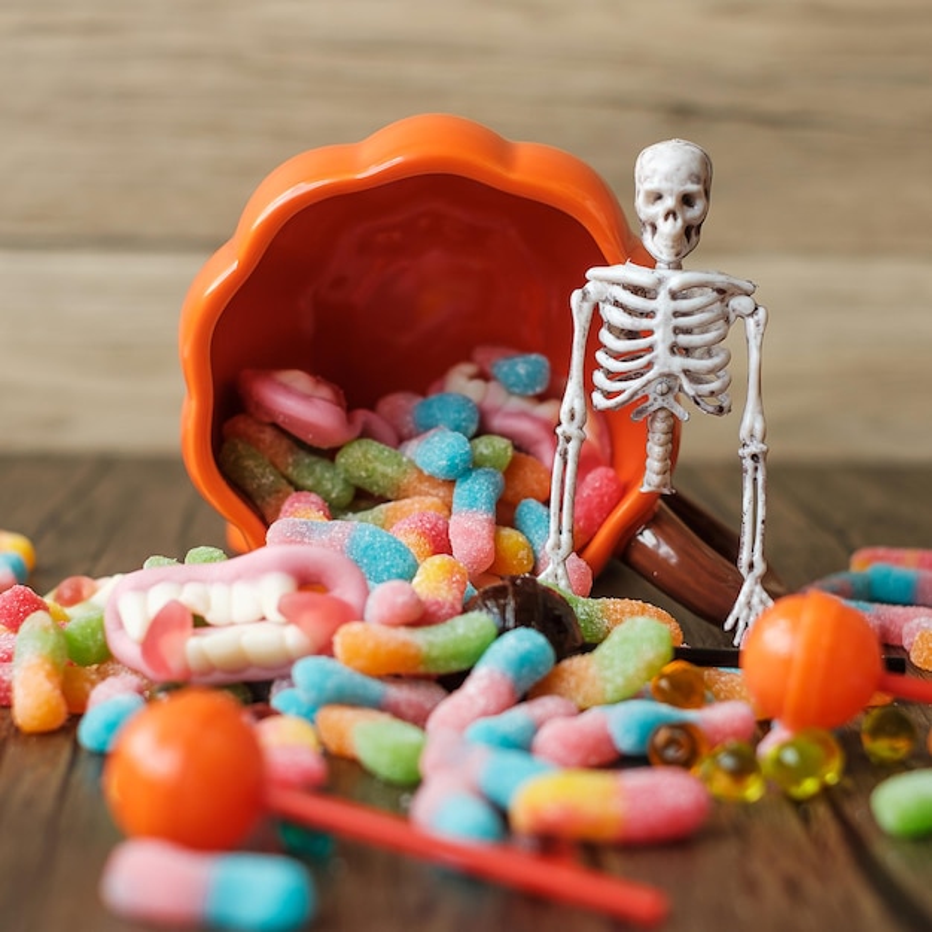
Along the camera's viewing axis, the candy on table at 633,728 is 36.5 centimeters out.
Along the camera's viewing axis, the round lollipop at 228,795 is 32.2 centimeters out.
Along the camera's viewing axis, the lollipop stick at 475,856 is 31.8 centimeters out.
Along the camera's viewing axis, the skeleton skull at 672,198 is 41.3 centimeters out.
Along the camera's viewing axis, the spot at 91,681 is 39.7 centimeters out.
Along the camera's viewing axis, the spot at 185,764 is 32.1 centimeters out.
